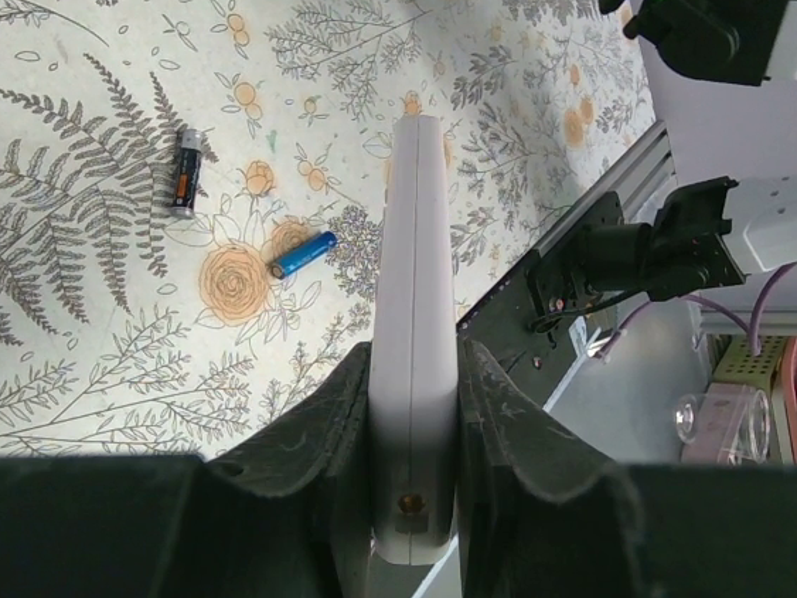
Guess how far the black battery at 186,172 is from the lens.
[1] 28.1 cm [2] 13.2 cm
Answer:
[1] 28.1 cm
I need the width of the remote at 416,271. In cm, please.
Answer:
1.6 cm
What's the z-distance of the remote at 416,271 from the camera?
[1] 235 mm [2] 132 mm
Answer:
[2] 132 mm
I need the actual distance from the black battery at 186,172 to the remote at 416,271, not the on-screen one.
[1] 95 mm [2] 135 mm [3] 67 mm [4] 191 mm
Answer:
[4] 191 mm
